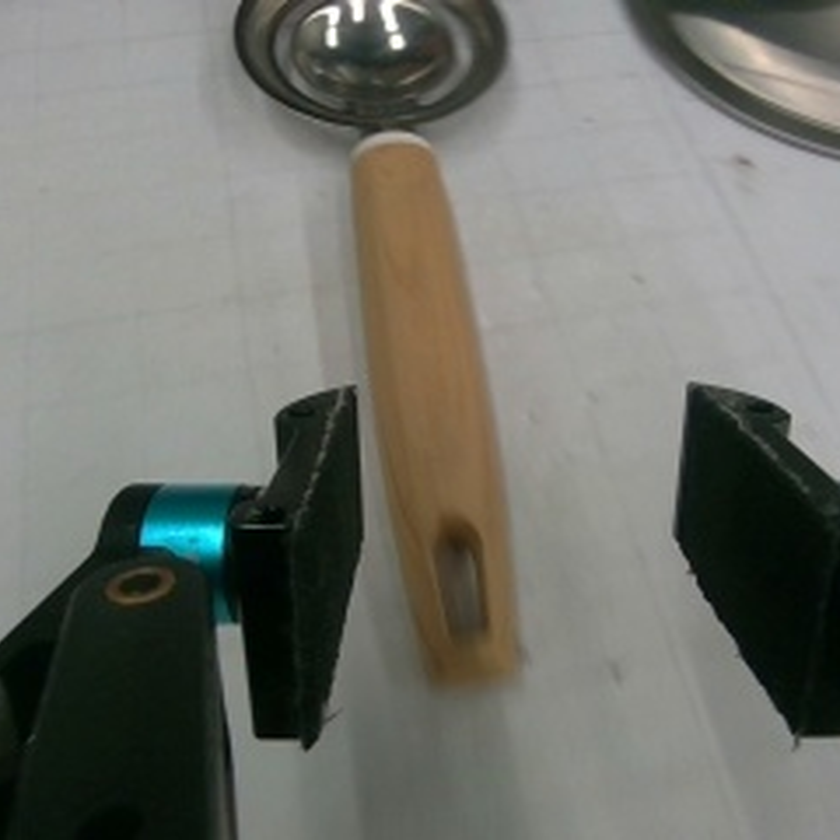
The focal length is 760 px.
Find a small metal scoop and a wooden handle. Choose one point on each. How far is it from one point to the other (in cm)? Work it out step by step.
Small metal scoop: pixel (376, 64), depth ~ 21.2 cm
Wooden handle: pixel (432, 397), depth ~ 14.8 cm
Gap across the image ~ 9.6 cm
Depth gap = 21.2 - 14.8 = 6.4 cm
Straight-line distance = sqrt(gap across the image**2 + depth gap**2) = sqrt(9.6**2 + 6.4**2) = 11.5 cm
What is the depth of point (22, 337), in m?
0.172
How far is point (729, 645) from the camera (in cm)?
14.5
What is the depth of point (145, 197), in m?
0.192
